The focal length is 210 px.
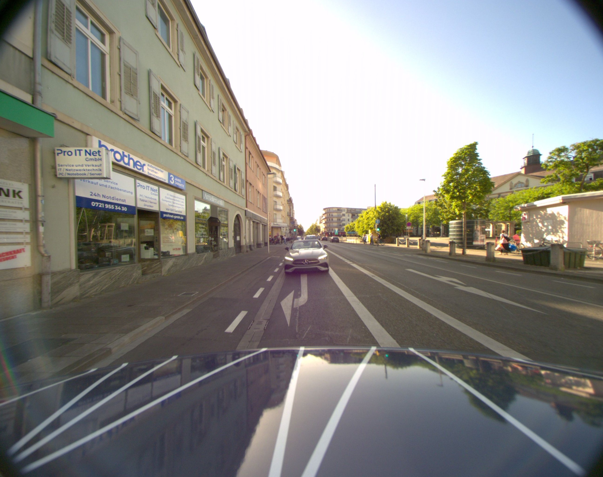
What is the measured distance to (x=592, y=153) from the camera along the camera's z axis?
18687 mm

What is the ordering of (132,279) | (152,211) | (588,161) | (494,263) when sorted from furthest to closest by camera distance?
(588,161), (494,263), (152,211), (132,279)

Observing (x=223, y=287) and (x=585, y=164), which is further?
(x=585, y=164)

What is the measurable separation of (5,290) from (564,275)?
14.9 meters

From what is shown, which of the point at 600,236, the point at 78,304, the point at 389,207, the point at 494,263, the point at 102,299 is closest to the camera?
the point at 78,304

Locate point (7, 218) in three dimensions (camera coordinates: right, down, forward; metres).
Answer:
(-5.15, -0.40, 3.69)

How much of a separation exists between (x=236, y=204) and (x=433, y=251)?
16731 millimetres

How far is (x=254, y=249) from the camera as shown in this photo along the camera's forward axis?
70.8 ft

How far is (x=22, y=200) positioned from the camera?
12.8 ft

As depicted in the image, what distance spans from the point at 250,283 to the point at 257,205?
1793cm

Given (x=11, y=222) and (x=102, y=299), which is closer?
(x=11, y=222)

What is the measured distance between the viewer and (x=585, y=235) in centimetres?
1432

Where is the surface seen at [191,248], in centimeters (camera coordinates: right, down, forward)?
(-515, 34, 978)

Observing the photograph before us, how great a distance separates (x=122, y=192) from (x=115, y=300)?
301 centimetres

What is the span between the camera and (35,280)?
4104mm

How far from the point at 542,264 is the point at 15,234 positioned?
1644 centimetres

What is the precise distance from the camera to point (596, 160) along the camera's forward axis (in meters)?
18.8

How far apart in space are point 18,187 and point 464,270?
523 inches

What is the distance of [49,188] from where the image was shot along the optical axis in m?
4.35

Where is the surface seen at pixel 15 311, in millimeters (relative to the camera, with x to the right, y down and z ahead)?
(-5136, 1259, 3790)

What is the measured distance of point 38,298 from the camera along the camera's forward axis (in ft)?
13.3

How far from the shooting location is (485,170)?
1343cm
